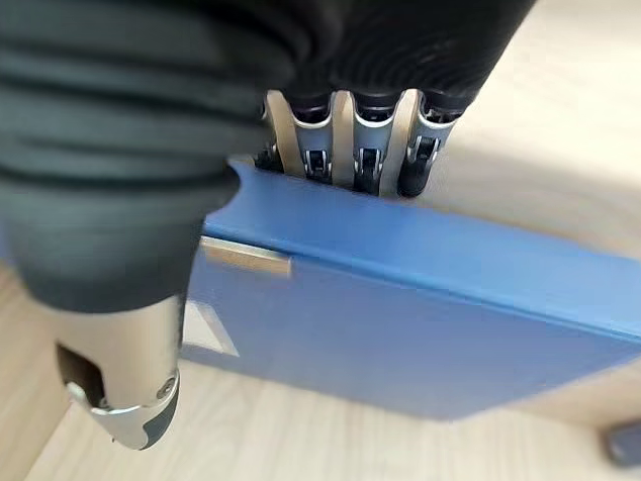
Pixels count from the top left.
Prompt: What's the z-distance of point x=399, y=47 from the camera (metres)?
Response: 0.06 meters

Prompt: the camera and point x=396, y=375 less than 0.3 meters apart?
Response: Yes

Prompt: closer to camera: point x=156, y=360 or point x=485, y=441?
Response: Point x=156, y=360

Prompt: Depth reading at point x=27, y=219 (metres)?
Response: 0.05 meters

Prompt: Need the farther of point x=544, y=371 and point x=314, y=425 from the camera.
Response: Point x=314, y=425

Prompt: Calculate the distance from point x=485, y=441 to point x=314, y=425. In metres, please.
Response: 0.17 meters

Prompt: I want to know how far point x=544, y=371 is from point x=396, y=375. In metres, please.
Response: 0.09 meters

